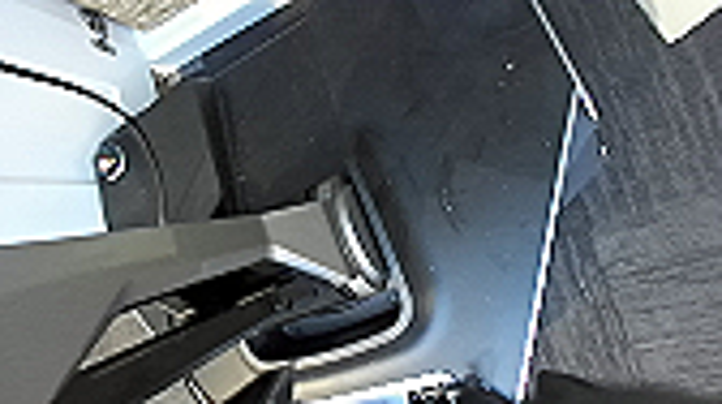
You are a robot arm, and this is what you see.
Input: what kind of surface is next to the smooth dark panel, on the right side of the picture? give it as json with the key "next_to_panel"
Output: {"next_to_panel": "a grey, streaky textured surface that looks like carpet"}
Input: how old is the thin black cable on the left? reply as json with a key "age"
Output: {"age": "can't tell from the photo"}
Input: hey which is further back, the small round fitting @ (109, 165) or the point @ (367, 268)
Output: small round fitting
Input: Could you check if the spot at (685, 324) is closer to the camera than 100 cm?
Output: Yes.
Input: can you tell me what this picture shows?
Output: it's a blurry, tilted view of a smooth dark panel with a grey gripper-like part reaching in from the left, a thin black cable, and a grey textured surface on the right.
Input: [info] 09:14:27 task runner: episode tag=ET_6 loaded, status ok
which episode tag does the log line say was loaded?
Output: the episode tag loaded was ET_6.
